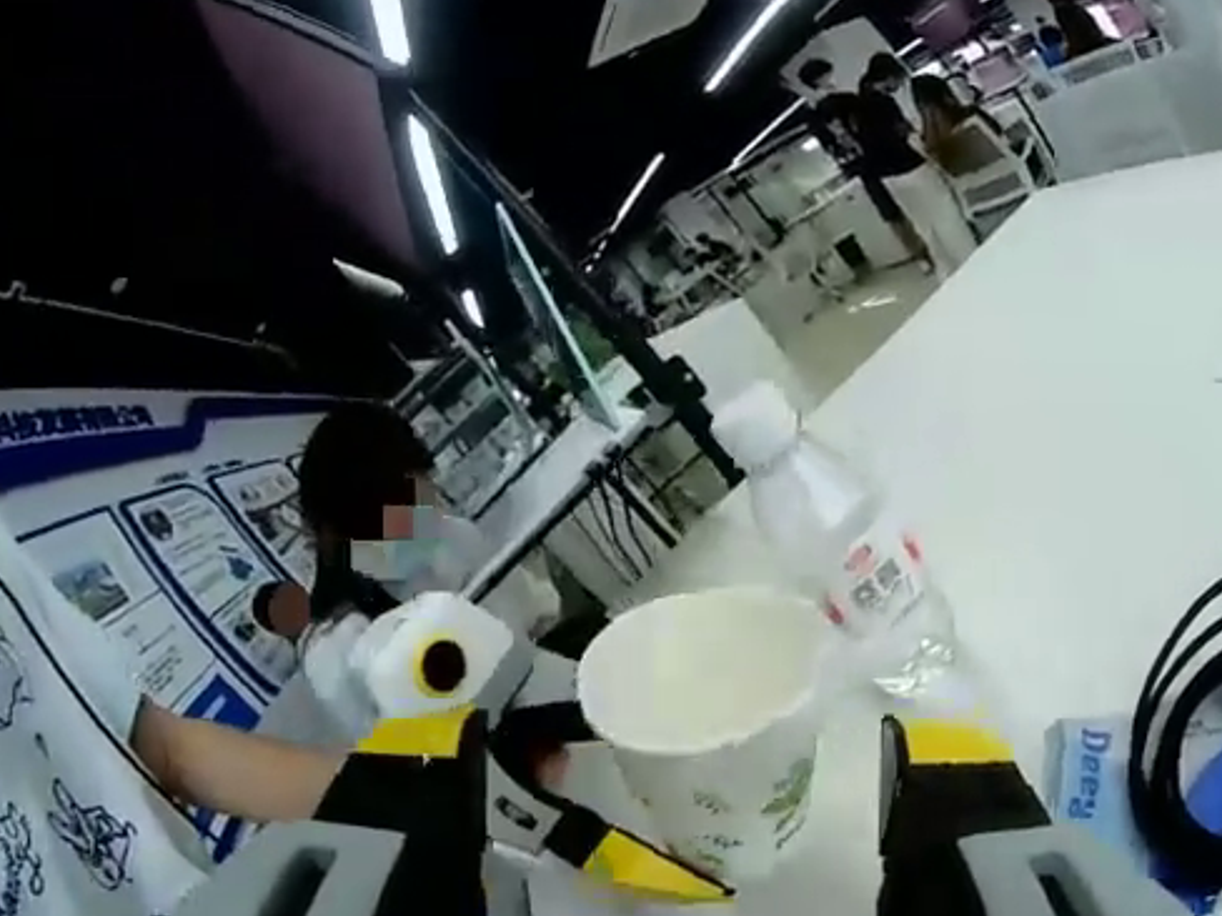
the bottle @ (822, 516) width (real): 0.048 m
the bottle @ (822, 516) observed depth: 0.203 m
